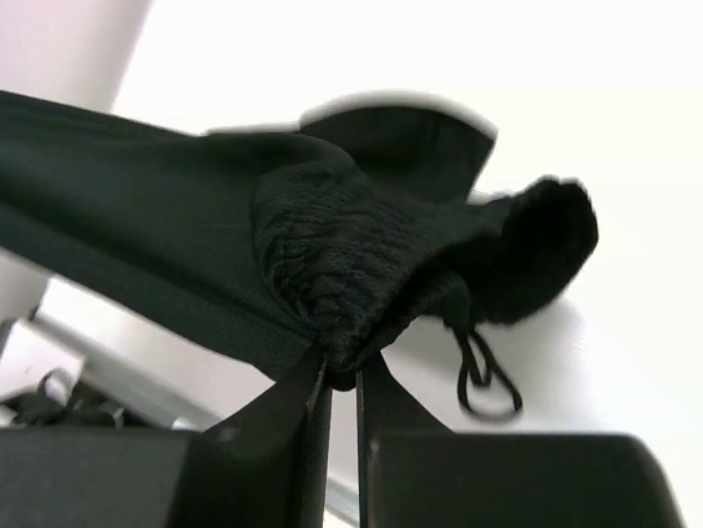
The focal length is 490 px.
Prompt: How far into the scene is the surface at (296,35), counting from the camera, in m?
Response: 0.690 meters

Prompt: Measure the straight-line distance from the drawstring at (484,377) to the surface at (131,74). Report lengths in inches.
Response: 29.3 inches

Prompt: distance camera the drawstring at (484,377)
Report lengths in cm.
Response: 49.1 centimeters

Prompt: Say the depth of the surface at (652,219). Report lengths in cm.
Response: 45.1 centimeters

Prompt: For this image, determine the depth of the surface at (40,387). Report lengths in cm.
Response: 63.3 centimeters

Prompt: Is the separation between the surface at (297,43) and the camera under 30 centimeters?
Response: no

